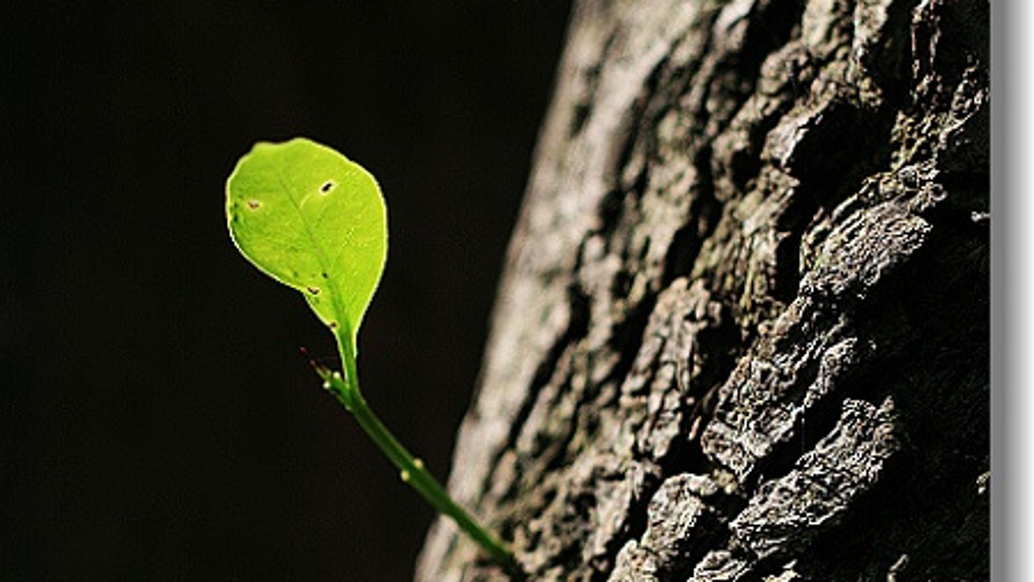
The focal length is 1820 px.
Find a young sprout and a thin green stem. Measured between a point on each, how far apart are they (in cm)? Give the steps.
Young sprout: pixel (334, 274), depth ≈ 30.6 cm
Thin green stem: pixel (412, 463), depth ≈ 32.4 cm
Difference in the image plane ≈ 3.4 cm
Depth difference = 32.4 - 30.6 = 1.8 cm
Total distance = √(difference in the image plane² + depth difference²) = √(3.4² + 1.8²) = 3.8 cm
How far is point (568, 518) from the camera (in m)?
0.34
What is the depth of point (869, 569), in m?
0.30
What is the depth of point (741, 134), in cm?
33.7
